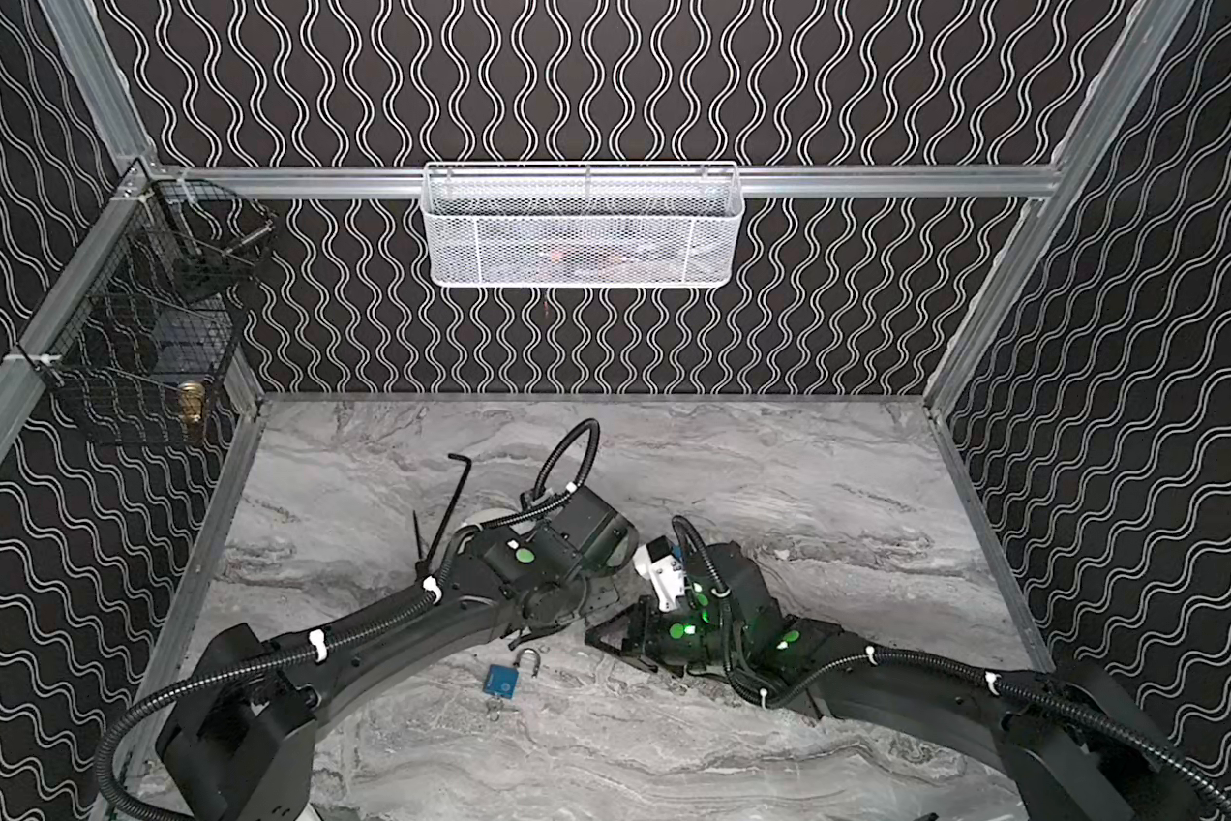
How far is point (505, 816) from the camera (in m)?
0.82
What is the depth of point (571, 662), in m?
0.93
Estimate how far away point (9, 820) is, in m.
0.72
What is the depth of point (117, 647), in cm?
90.3
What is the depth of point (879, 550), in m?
1.04
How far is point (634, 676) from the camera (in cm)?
92.1
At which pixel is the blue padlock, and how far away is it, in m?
(499, 680), 0.908 m
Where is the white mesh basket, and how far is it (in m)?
(670, 234), 0.959 m
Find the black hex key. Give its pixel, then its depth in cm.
(457, 492), 110.1 cm
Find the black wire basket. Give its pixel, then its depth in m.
(149, 350), 0.931 m
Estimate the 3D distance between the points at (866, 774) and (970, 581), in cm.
33.6
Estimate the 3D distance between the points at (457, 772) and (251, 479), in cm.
57.0
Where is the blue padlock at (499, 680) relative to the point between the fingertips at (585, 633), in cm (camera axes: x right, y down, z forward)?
-10.5, 7.7, 8.3
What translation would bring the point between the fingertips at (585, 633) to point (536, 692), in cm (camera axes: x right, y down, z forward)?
-5.9, 9.3, 8.3
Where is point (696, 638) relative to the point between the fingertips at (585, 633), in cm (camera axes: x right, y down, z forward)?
10.6, -1.8, -10.2
